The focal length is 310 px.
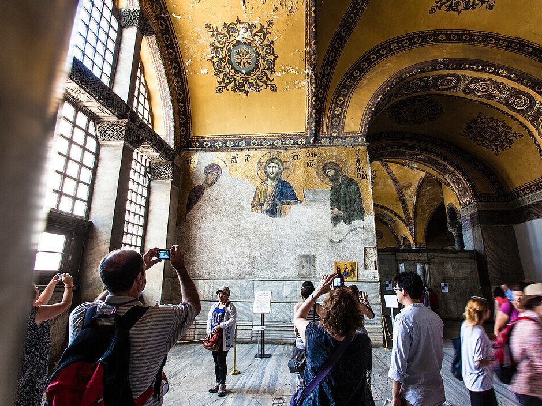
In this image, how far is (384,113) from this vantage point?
40.0 feet

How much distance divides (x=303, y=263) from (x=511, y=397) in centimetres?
497

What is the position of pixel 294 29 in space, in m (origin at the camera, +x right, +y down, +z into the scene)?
(0.62, -4.60, 8.22)

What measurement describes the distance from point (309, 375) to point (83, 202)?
18.7 feet

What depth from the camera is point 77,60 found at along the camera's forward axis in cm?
536

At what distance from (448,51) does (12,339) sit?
11.3 metres

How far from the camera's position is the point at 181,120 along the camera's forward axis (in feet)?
31.7

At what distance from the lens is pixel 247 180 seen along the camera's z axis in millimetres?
9251

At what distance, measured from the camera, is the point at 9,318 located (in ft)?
0.85

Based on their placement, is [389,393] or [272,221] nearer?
[389,393]

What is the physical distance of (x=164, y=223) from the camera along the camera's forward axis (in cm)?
859

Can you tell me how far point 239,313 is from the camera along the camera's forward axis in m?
8.20

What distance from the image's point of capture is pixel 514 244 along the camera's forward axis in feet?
39.8

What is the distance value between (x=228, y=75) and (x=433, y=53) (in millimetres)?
6106

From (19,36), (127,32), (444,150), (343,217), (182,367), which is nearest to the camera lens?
(19,36)

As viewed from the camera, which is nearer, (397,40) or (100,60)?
(100,60)

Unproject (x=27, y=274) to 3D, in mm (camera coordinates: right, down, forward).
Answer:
(-231, 68, 305)

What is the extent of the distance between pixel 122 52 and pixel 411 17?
7.71 metres

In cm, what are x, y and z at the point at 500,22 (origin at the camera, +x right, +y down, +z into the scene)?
(650, -510, 854)

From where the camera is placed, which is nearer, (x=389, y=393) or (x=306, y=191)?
(x=389, y=393)

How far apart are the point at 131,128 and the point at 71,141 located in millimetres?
1232

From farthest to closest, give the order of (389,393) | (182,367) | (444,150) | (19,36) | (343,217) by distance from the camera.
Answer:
1. (444,150)
2. (343,217)
3. (182,367)
4. (389,393)
5. (19,36)

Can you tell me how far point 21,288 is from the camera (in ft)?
0.91
